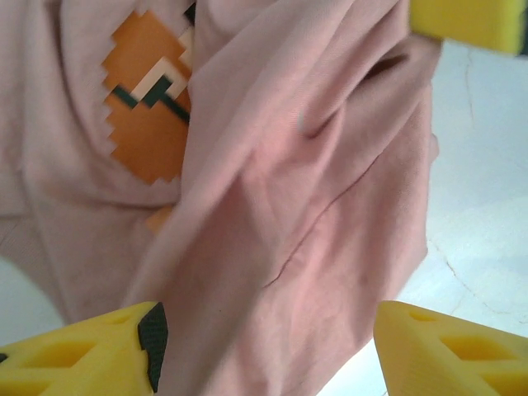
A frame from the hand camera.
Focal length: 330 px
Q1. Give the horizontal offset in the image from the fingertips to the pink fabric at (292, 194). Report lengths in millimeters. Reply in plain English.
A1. The left/right displacement of the pink fabric relative to the tool tip is 9 mm to the right.

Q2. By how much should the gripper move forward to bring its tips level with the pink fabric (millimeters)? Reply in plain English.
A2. Moving straight along its axis, the tool tip reaches the level of the pink fabric after 44 mm.

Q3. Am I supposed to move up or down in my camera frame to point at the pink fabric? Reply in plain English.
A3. For pointing at the pink fabric, the required shift in the wrist image is up.

